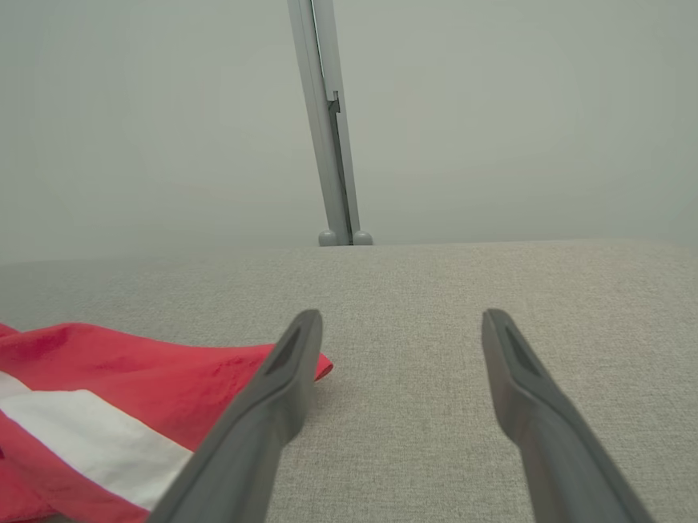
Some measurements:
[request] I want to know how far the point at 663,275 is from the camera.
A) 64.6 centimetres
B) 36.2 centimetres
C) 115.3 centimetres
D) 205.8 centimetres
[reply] B
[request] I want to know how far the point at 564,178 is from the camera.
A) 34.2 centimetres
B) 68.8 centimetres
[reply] B
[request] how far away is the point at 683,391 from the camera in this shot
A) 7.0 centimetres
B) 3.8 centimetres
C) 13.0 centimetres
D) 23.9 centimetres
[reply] D
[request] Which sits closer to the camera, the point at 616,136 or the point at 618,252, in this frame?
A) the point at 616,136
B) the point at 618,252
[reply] B
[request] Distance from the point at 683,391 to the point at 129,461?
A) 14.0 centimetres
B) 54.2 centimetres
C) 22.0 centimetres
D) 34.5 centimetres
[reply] D
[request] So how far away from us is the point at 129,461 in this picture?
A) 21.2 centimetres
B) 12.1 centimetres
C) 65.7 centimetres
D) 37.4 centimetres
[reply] A
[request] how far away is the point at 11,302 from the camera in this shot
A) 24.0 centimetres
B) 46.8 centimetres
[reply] B
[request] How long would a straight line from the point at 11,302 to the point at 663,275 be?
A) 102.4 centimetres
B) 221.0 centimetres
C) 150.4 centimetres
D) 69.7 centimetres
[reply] D
